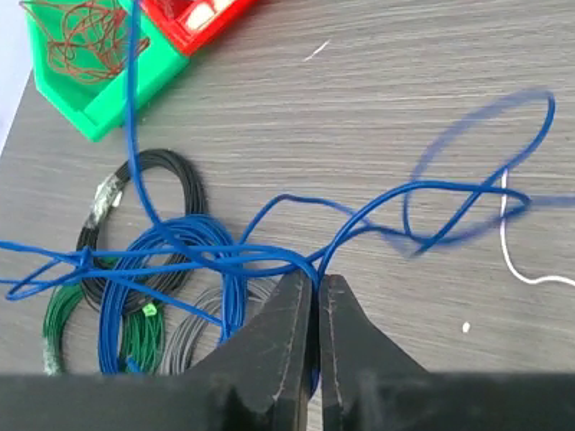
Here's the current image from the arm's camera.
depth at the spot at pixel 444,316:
32 centimetres
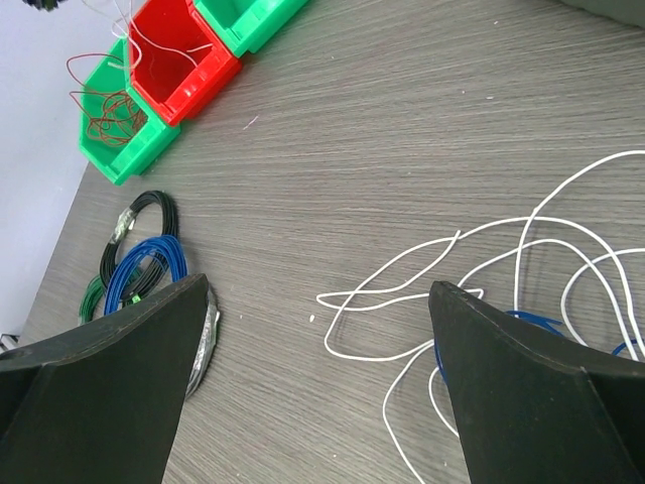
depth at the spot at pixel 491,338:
9 centimetres
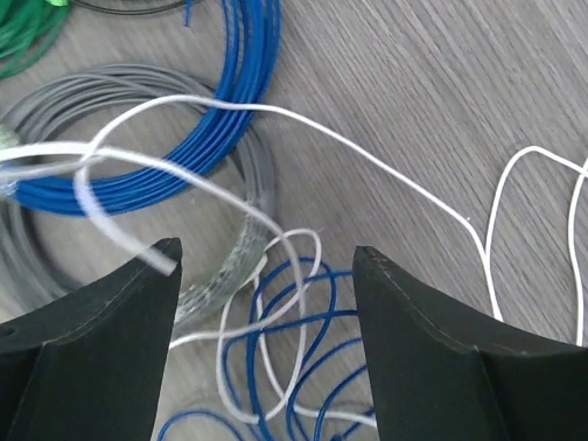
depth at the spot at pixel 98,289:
10 centimetres
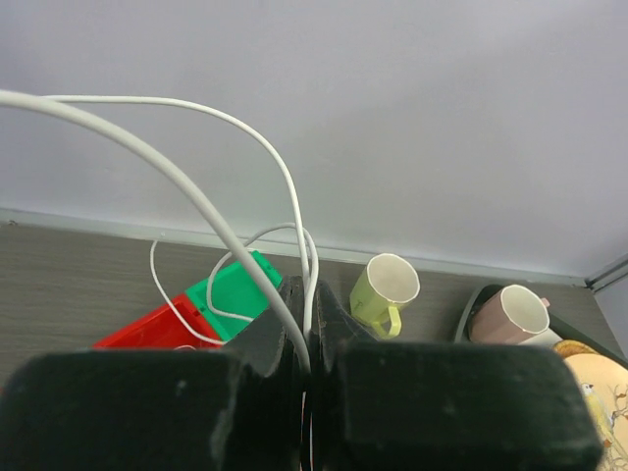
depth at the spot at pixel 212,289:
53 centimetres
